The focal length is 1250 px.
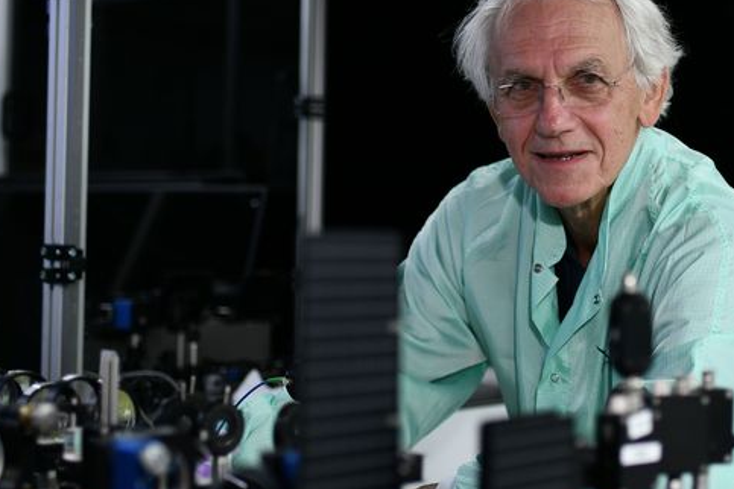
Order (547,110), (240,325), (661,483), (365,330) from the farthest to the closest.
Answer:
(240,325), (547,110), (661,483), (365,330)

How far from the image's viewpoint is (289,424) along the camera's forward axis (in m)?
1.09

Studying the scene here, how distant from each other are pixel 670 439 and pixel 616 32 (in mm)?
720

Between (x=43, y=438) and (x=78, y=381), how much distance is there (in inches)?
8.4

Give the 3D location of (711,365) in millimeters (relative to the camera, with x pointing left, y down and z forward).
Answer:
(-357, 125, 1297)

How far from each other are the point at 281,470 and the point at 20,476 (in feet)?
1.16

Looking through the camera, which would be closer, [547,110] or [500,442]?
[500,442]

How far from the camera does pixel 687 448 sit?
1.05 m

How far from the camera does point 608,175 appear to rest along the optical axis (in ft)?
5.30

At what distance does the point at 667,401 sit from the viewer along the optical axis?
1.03 metres

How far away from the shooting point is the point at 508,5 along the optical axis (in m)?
1.65

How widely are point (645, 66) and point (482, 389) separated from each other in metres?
1.55

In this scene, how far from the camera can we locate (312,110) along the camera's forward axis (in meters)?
3.01

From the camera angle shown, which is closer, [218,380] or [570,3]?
[570,3]

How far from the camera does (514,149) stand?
166 cm

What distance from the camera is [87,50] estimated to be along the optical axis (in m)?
2.15

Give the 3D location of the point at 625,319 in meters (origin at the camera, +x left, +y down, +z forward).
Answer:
(-0.20, 0.06, 0.99)

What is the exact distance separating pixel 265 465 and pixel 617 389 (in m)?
0.31

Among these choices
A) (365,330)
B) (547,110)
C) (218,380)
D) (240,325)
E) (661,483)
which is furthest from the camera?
(240,325)

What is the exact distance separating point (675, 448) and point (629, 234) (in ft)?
1.96

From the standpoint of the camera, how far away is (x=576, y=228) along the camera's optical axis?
1725 millimetres

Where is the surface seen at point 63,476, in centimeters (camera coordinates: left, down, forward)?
(30, 23, 122)
